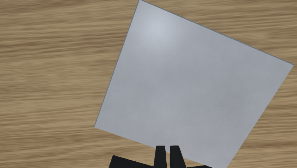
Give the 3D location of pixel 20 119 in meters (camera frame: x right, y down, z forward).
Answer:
(-0.148, 0.041, 0.238)

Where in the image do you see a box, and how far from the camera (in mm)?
(187, 87), 187 mm

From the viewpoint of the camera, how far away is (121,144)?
24.8 cm

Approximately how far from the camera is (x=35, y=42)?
0.209 m

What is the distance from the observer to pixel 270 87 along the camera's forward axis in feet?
0.610

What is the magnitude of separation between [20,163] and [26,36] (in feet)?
0.532

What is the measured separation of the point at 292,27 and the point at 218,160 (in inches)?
5.98

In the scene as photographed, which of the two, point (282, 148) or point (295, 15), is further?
point (282, 148)

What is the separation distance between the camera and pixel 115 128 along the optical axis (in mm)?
202

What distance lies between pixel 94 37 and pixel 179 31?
88 mm

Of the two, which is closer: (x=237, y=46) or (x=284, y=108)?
(x=237, y=46)

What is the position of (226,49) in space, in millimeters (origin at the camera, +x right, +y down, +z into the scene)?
(66, -29, 175)

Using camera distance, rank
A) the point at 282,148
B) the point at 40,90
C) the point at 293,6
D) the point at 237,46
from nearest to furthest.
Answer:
the point at 237,46 → the point at 293,6 → the point at 40,90 → the point at 282,148

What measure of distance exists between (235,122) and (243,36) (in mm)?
85

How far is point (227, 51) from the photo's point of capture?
17.5 cm

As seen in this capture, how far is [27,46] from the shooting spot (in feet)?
0.689

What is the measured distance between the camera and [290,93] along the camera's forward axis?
0.224 m

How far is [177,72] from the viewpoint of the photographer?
0.598 ft
